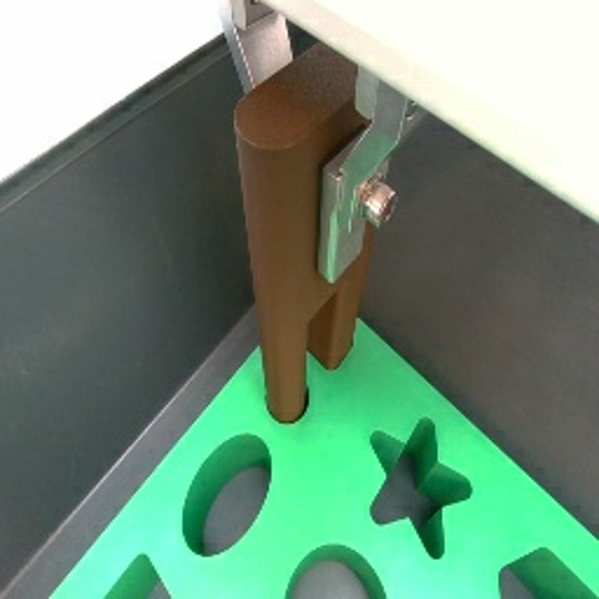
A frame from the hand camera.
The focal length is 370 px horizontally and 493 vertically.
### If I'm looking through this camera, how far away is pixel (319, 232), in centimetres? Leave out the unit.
13.4

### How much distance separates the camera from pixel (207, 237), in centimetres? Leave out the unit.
26.1

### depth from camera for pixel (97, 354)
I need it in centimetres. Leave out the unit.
22.6

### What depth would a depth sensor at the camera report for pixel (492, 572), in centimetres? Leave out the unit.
17.9

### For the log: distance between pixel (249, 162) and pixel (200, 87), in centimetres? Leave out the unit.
14.3

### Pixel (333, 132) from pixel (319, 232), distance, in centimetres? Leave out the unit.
3.0

